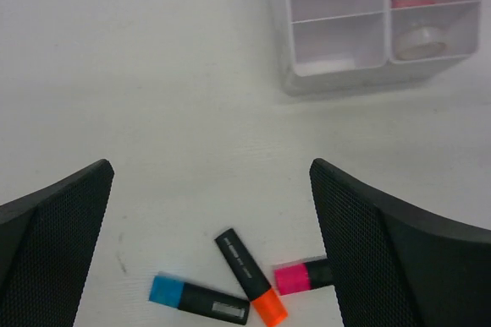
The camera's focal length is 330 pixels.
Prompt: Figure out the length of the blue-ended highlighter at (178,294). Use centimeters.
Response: It comes to about 10.3 cm.

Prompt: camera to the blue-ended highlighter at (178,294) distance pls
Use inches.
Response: That's 13.3 in.

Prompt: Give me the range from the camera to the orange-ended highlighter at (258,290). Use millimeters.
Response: The camera is 336 mm from the orange-ended highlighter at (258,290).

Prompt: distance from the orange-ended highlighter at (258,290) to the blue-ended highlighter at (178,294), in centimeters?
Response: Looks like 8.3 cm.

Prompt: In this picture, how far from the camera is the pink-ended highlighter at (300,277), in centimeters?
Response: Depth: 34.0 cm.

